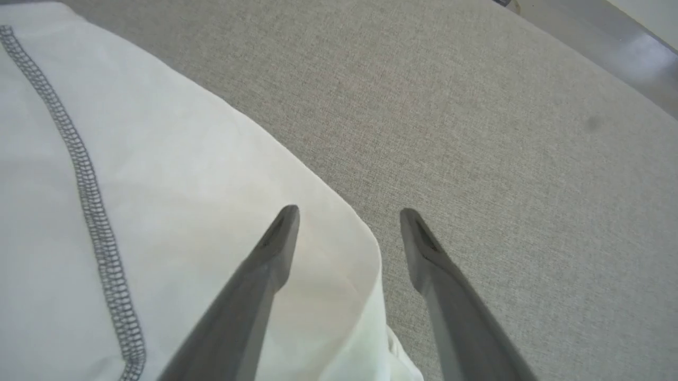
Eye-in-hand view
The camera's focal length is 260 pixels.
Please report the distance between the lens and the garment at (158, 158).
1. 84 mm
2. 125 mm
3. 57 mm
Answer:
2.
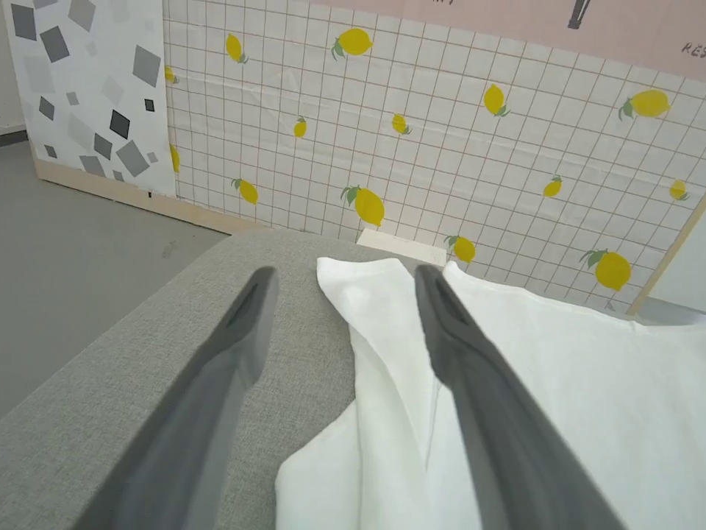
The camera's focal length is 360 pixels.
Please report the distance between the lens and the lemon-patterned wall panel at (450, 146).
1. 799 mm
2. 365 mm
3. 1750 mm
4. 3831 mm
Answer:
1.
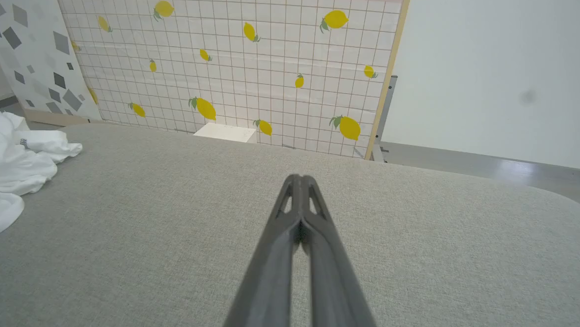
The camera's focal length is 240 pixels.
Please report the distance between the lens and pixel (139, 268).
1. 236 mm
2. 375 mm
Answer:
1.
